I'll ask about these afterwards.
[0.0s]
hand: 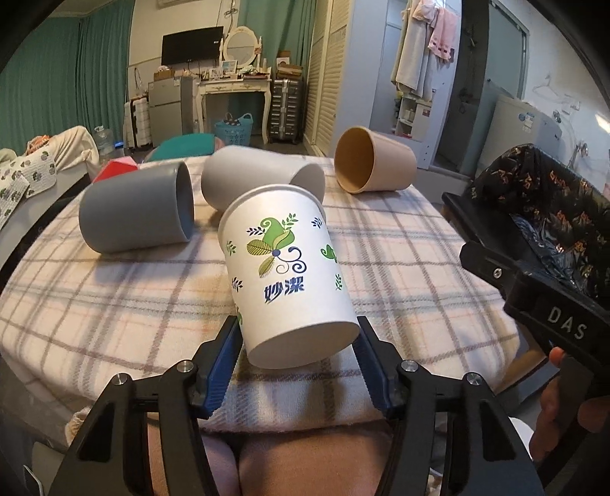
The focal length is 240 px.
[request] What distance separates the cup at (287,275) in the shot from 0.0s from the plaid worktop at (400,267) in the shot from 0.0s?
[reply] 14 centimeters
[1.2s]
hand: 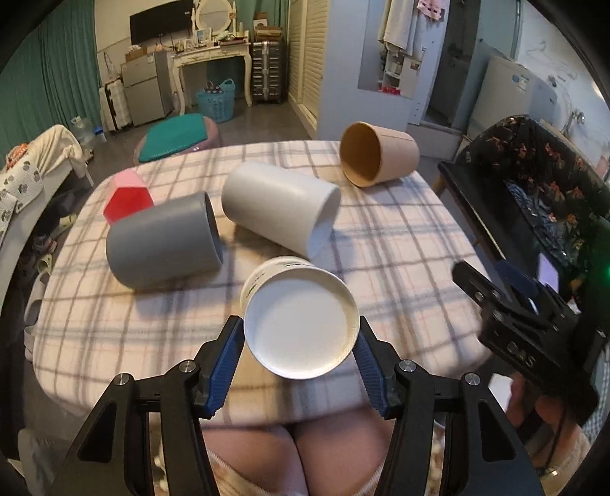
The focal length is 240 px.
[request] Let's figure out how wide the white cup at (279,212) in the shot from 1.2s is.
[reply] 7 centimeters
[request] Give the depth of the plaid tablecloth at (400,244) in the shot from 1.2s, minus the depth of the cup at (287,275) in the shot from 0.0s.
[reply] 15 centimeters
